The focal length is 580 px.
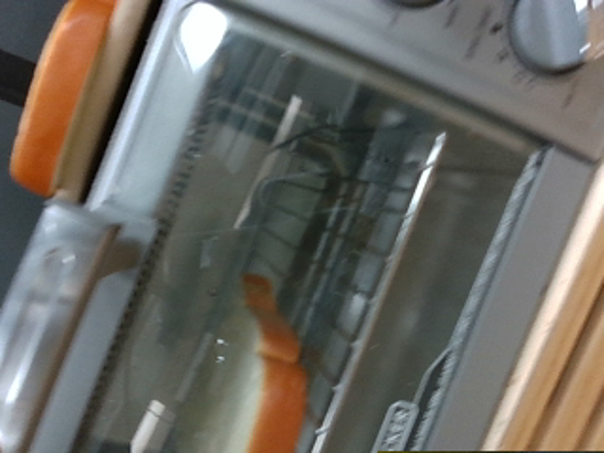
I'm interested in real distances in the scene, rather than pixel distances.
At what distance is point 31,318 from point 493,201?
0.170 m

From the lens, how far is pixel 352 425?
237mm

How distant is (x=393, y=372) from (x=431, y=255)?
51 millimetres

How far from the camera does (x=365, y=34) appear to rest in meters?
0.211

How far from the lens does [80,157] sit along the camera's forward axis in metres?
0.281

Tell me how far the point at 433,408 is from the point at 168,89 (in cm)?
16.6

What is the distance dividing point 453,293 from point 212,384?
0.469 ft

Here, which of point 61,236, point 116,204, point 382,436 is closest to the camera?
point 61,236

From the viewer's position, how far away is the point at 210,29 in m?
0.212

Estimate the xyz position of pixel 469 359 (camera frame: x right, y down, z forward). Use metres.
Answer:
(0.065, 0.055, 0.239)

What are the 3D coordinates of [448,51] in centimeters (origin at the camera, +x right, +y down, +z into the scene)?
(5.1, -6.4, 21.5)

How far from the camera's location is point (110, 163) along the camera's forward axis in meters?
0.215

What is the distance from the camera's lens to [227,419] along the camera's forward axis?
0.266m

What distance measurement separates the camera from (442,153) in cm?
22.8

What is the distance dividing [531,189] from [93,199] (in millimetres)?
170

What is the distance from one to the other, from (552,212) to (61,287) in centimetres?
18.2

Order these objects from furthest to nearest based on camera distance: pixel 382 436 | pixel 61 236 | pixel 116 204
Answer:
1. pixel 382 436
2. pixel 116 204
3. pixel 61 236

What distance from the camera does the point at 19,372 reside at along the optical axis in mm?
165

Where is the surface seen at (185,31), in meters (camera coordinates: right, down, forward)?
(-0.046, -0.071, 0.212)

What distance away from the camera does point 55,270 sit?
16.6 centimetres

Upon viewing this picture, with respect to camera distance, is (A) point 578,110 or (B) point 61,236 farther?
(A) point 578,110
